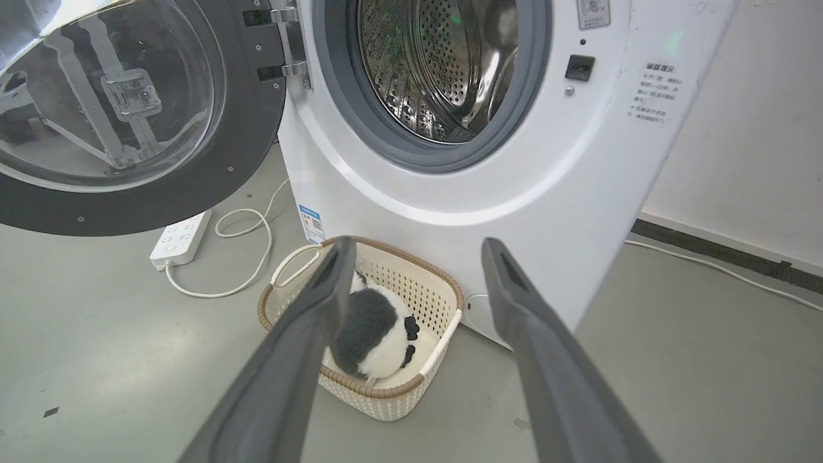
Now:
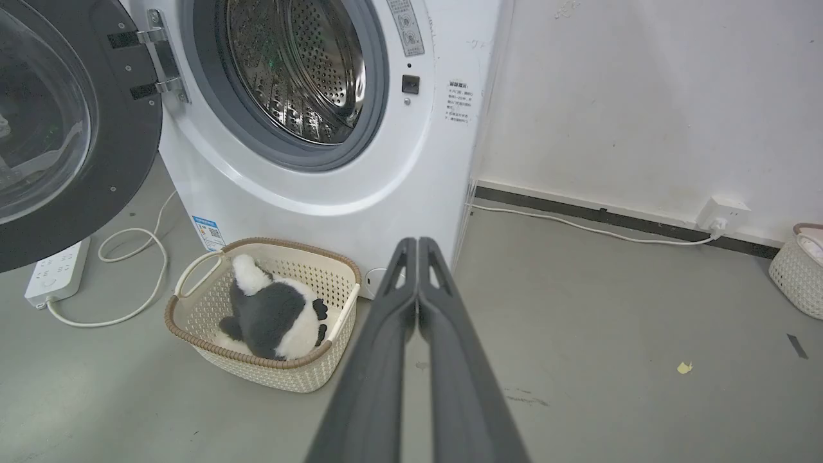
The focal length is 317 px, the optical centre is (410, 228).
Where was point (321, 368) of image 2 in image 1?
[405, 402]
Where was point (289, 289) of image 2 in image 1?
[382, 299]
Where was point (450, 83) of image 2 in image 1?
[647, 66]
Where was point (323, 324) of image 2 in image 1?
[411, 345]
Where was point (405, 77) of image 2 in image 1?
[573, 58]
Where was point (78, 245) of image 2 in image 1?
[200, 217]
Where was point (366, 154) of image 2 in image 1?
[496, 156]
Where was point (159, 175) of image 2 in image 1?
[275, 161]
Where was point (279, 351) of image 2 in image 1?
[362, 367]
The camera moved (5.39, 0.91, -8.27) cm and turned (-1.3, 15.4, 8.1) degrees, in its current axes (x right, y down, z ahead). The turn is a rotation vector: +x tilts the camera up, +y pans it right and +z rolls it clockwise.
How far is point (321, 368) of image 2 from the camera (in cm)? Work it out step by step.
Same point in image 1: (405, 402)
Lens distortion: small
Corrected for the turn = (405, 402) rotated by (1.3, -15.4, -8.1) degrees = (343, 403)
Shift in y = 403 − 368 = 35 px
Pixels from centre = 403 − 228 = 175 px
Depth = (focal length × move down − pixels from centre × move ahead) / shift = (317 × 0.91 − 175 × (-8.27)) / 35 = (288.47 − (-1447.25)) / 35 = 1735.72 / 35 = 49.6 cm
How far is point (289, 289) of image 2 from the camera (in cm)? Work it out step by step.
Same point in image 1: (382, 299)
Lens distortion: small
Corrected for the turn = (382, 299) rotated by (1.3, -15.4, -8.1) degrees = (303, 305)
Shift in y = 305 − 289 = 16 px
Pixels from centre = 305 − 228 = 77 px
Depth = (focal length × move down − pixels from centre × move ahead) / shift = (317 × 0.91 − 77 × (-8.27)) / 16 = (288.47 − (-636.79)) / 16 = 925.26 / 16 = 57.8 cm
